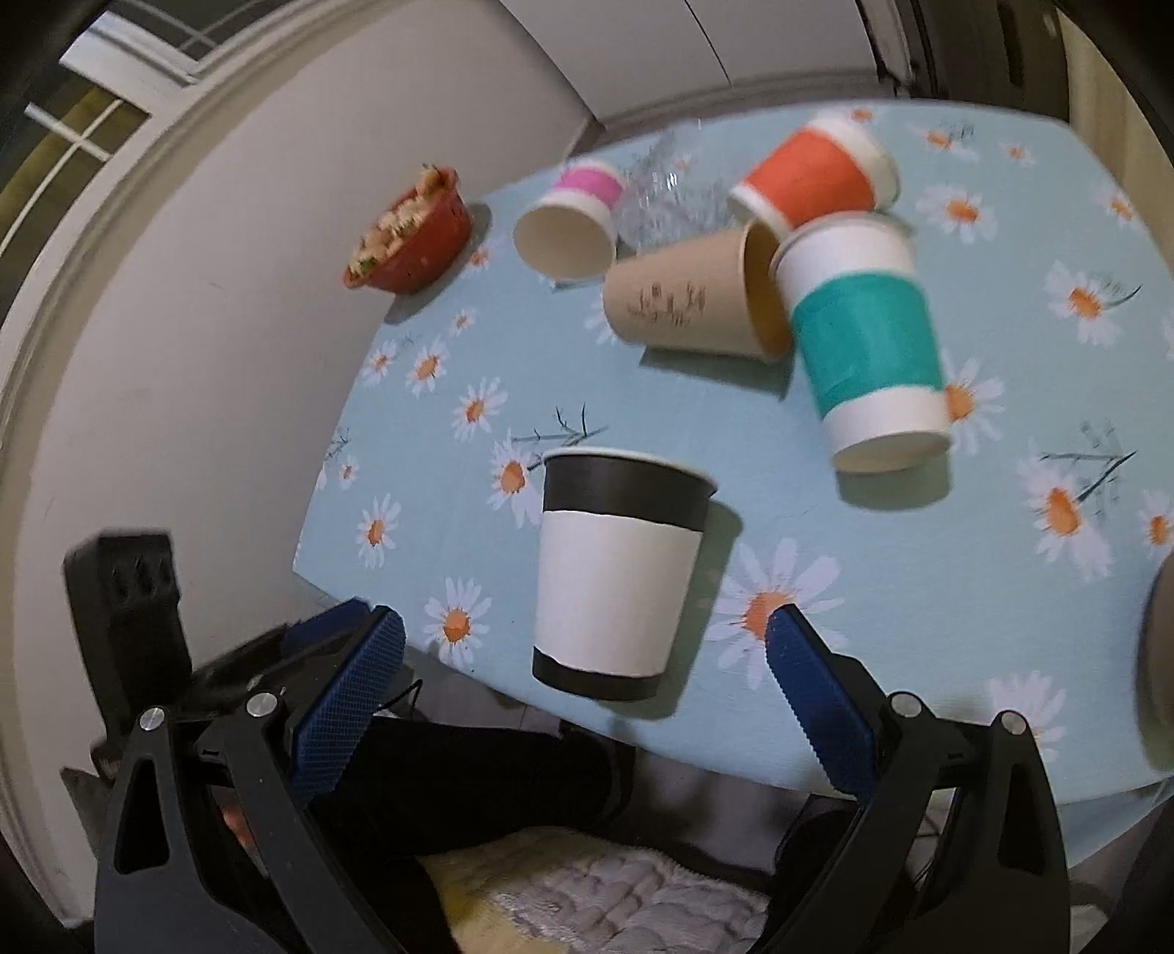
Input: Looking from the camera, where would a wedge on the teal-banded cup at pixel (845, 276) stop it from drifting sideways into the black-banded paper cup at pixel (621, 514), right or left?
Output: left
Input: Taking horizontal pixel position as a number rising toward the right, does the black-banded paper cup at pixel (621, 514) score higher than the teal-banded cup at pixel (845, 276)?
Output: no
